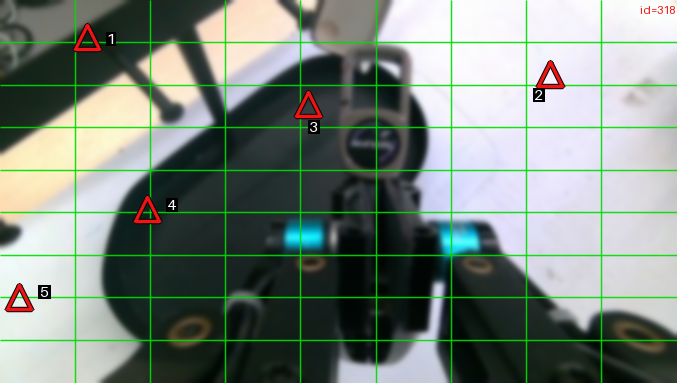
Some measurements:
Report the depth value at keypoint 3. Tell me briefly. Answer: That's 33.4 centimetres.
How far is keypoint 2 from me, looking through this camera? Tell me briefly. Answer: It's 37.7 centimetres away.
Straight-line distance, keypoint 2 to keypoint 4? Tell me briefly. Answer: Around 42.6 centimetres, point to point.
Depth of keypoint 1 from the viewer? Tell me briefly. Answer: Roughly 12.4 centimetres.
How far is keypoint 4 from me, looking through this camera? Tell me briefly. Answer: That's 29.0 centimetres.
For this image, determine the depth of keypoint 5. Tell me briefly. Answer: About 27.1 centimetres.
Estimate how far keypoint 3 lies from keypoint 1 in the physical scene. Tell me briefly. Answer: Just about 22.1 centimetres.
